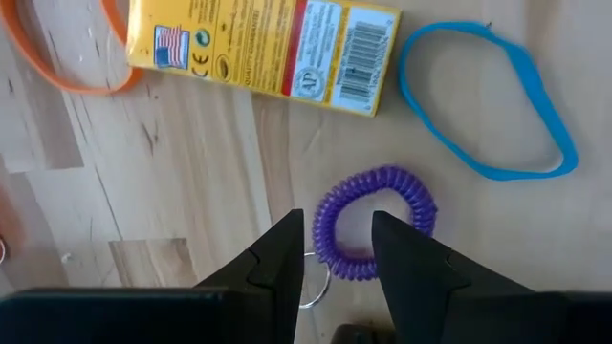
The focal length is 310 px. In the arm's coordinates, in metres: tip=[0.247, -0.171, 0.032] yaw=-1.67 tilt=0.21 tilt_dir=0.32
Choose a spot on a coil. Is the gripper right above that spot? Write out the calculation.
Coil: pixel (331, 239)
Spot straight below the gripper: (336, 213)
Error right in the picture ≈ -0.003 m
Error up in the picture ≈ -0.012 m
Picture right, in the arm's axes = (cos(yaw), sin(yaw)) = (cos(-1.67), sin(-1.67)) = (-0.099, -0.995)
Picture up, in the arm's axes = (-sin(yaw), cos(yaw)) = (0.995, -0.099)
Move = error right * picture right + error up * picture up = -0.003 * (-0.099, -0.995) + (-0.012) * (0.995, -0.099) = (-0.012, 0.004) m
New position = tip + move = (0.247, -0.171) + (-0.012, 0.004) = (0.235, -0.167) m
Distance to move = sqrt((-0.012)^2 + 0.004^2) = 0.013 m
Lined up (within 0.02 m)? 0.013 < 0.02, so yes
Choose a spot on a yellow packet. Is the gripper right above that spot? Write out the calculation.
Yellow packet: pixel (269, 43)
Spot straight below the gripper: (336, 213)
Error right in the picture ≈ -0.025 m
Error up in the picture ≈ 0.065 m
Picture right, in the arm's axes = (cos(yaw), sin(yaw)) = (cos(-1.67), sin(-1.67)) = (-0.099, -0.995)
Picture up, in the arm's axes = (-sin(yaw), cos(yaw)) = (0.995, -0.099)
Move = error right * picture right + error up * picture up = -0.025 * (-0.099, -0.995) + 0.065 * (0.995, -0.099) = (0.067, 0.018) m
New position = tip + move = (0.247, -0.171) + (0.067, 0.018) = (0.314, -0.153) m
Distance to move = sqrt(0.067^2 + 0.018^2) = 0.069 m
Lined up (within 0.02 m)? 0.069 >= 0.02, so no
